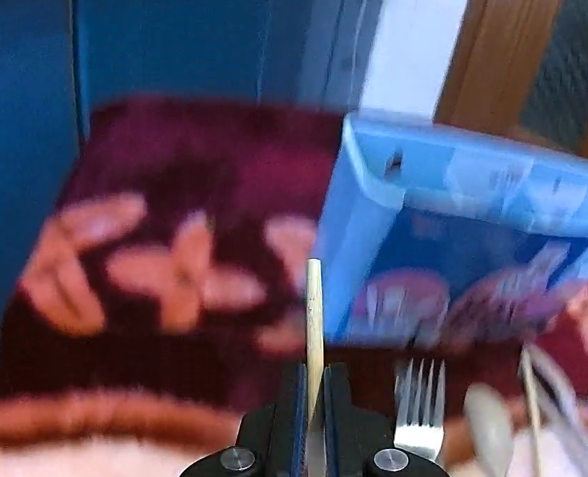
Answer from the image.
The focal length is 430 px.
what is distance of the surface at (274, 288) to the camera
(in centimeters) 28.2 cm or so.
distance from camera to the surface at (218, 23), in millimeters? It's 693 mm away.
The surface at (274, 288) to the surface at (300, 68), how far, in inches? ~36.1 in
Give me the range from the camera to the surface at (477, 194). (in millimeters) Approximately 247 mm.
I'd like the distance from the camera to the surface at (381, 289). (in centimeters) 21.4 cm, roughly.
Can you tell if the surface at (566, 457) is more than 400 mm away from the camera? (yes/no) No
